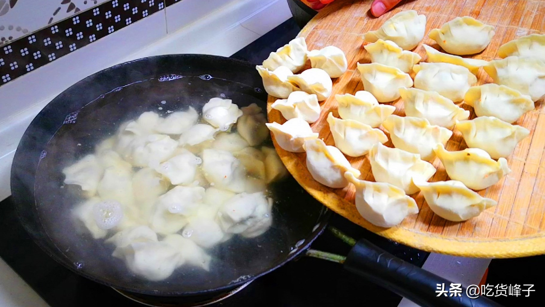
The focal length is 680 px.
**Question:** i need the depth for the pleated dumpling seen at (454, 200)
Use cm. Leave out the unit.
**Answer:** 60

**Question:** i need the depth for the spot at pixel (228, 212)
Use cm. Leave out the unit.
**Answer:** 69

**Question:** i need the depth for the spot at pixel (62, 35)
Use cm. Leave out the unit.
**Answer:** 78

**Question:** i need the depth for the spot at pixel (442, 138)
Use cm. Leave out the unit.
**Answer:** 66

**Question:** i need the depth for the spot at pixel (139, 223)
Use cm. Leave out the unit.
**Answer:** 69

